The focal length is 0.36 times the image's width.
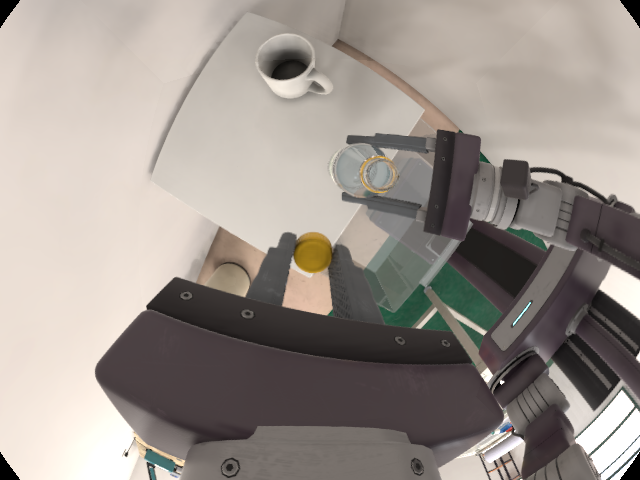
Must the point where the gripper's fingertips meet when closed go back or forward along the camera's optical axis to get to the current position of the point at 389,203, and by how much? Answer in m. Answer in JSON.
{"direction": "forward", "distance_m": 0.071}

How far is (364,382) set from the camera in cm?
5.0

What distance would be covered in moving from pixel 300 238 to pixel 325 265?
29mm

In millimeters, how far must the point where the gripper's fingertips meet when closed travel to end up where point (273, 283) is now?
84

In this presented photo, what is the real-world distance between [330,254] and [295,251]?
2.7 cm

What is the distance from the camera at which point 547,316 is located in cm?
25.5

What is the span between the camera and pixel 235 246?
135.7 cm

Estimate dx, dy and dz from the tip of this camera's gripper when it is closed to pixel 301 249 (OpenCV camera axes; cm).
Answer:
(-0.8, -0.3, -1.1)

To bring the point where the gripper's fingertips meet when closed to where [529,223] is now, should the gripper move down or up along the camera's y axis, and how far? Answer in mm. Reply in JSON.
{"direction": "up", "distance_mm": 26}

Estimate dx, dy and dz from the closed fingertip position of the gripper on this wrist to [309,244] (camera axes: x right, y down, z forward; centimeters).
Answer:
(-0.2, -0.7, -1.2)

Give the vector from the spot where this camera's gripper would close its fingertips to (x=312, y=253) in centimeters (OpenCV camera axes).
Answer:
(0.0, 0.0, -1.0)

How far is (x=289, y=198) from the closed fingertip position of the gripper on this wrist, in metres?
0.229

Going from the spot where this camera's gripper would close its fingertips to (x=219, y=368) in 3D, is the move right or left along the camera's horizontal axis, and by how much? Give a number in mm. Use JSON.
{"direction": "left", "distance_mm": 17}

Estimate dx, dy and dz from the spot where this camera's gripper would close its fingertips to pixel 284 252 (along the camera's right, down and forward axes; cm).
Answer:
(-1.6, -0.2, -4.6)

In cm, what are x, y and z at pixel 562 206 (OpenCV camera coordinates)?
(24.0, -3.3, 13.6)

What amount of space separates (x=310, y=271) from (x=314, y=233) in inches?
1.18

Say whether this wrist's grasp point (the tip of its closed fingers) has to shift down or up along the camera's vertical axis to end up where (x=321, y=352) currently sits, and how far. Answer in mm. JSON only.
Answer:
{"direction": "down", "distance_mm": 21}

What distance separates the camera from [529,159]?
0.798m

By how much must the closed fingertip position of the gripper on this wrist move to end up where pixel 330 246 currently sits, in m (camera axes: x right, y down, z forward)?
(0.014, -0.005, -0.007)

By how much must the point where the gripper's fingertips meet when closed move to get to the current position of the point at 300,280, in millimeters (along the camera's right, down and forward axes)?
(-117, 245, 1254)
